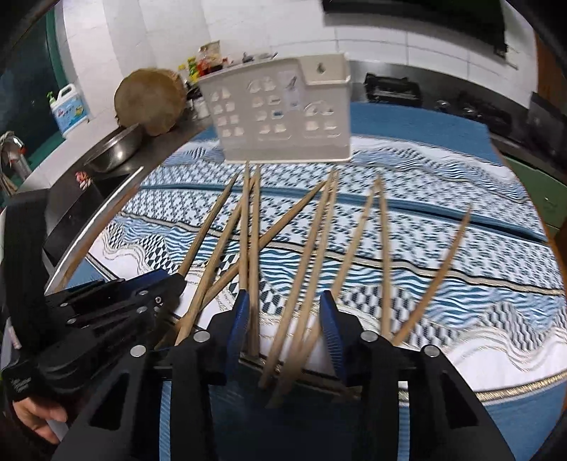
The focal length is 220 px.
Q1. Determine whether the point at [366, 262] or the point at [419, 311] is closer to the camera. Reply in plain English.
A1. the point at [419, 311]

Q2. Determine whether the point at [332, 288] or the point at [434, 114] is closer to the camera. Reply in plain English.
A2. the point at [332, 288]

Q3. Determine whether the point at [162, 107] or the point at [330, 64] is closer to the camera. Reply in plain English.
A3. the point at [330, 64]

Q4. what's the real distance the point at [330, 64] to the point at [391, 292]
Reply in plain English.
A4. Somewhere around 27.4cm.

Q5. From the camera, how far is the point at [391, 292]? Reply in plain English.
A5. The point at [391, 292] sits about 14.5cm away.

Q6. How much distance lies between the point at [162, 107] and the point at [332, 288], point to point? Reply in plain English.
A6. I'd say 82.3cm.

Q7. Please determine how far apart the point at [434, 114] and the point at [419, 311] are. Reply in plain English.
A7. About 43.6cm.

